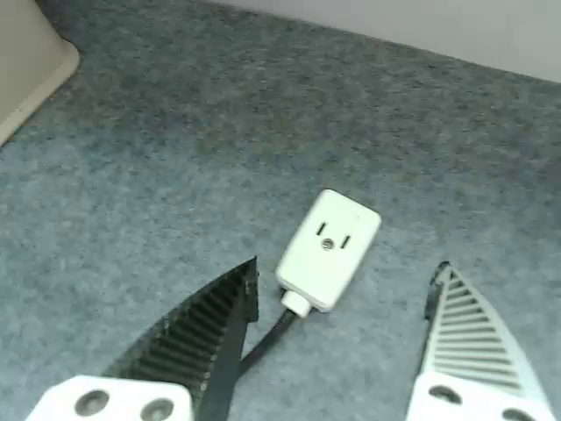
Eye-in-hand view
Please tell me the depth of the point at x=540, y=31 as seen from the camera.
I'd say 20.8 centimeters.
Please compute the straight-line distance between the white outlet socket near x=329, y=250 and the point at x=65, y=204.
Just about 14.6 centimeters.
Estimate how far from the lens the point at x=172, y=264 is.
Approximately 19.7 centimeters.
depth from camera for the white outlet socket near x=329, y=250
The depth is 17.4 centimeters.
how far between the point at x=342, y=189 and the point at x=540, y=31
I'd say 13.4 centimeters.
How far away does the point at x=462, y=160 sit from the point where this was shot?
Roughly 20.8 centimeters from the viewpoint.
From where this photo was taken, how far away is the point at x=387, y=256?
It's about 19.0 centimeters away.
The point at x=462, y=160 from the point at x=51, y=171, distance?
About 22.6 centimeters apart.
